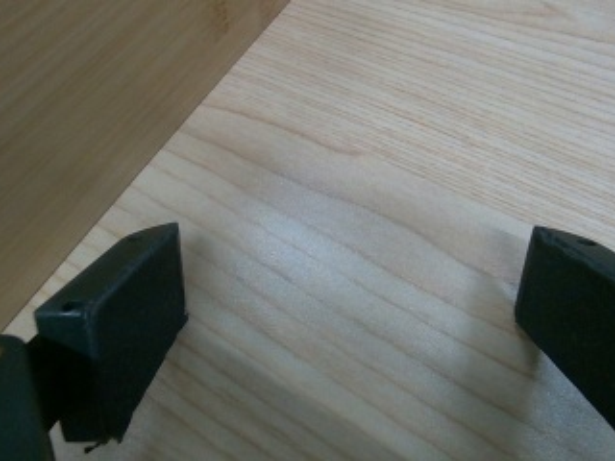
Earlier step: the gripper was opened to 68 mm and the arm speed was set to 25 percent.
(1) Check if the point at [243, 183] is closer to camera than the box wall at pixel [47, 123]. Answer yes or no.
Solution: no
(2) I want the one farther from the camera, the point at [183, 31] or the point at [246, 425].
Solution: the point at [183, 31]
(3) Tell me the distance from the viewpoint to the point at [489, 45]. Give it in millimetres. Roughly is fine.
Solution: around 161 mm
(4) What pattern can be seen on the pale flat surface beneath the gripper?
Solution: It has a wood grain pattern of thin, darker lines running across it.
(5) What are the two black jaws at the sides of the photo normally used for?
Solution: Gripping and holding objects
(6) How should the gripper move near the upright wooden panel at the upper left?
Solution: Move slowly and keep the fingers clear of the panel so they don't knock or scratch it.
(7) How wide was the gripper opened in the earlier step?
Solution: 68 mm
(8) Please tell me the depth of the point at [77, 298] as seen from the camera. Give it in millimetres. Roughly is fine.
Solution: around 63 mm
